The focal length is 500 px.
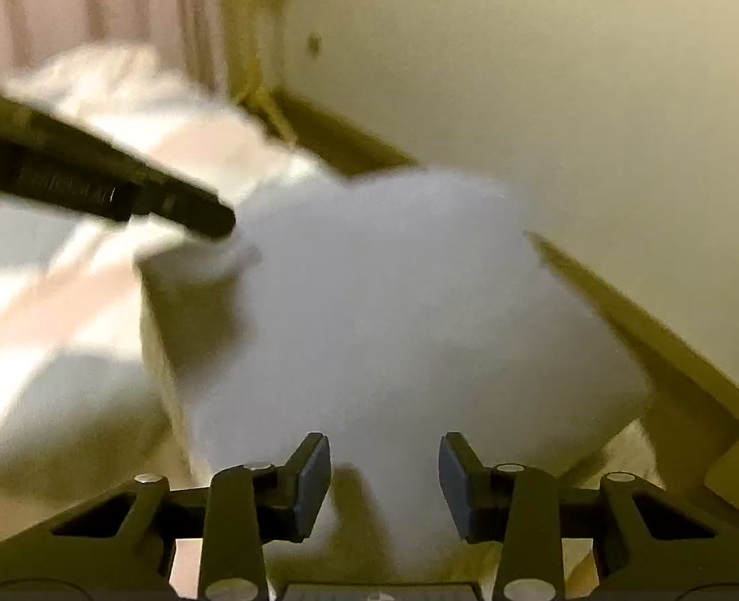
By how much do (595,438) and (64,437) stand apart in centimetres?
30.7

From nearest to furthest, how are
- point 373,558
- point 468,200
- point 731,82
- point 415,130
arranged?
point 373,558 < point 468,200 < point 731,82 < point 415,130

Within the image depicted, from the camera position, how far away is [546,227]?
4.344ft

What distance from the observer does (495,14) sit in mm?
1124

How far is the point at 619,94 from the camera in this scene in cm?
96.3

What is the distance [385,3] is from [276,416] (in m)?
1.58

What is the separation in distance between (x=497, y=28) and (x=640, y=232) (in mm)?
637

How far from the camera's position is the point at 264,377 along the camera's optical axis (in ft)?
0.58

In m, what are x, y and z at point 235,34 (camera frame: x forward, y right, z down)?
(1.749, -0.537, -1.065)

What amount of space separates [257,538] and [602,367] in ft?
0.47

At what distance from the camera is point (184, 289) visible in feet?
0.69

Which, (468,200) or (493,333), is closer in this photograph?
(493,333)

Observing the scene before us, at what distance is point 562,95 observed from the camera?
1.09 m

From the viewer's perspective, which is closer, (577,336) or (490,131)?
(577,336)

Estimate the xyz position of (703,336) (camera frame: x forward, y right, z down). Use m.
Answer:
(1.030, 0.817, 0.076)

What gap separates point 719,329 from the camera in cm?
98.0

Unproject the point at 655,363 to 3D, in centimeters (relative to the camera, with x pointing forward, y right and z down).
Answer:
(110.9, 72.0, 15.0)

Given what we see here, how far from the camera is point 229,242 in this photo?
0.765 ft

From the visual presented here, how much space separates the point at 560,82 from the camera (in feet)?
3.54

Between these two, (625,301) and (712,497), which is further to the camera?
(625,301)

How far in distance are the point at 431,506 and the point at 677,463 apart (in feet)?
3.40

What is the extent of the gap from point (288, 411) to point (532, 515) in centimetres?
10.7

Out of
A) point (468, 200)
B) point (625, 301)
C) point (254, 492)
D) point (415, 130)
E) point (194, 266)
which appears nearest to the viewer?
point (254, 492)
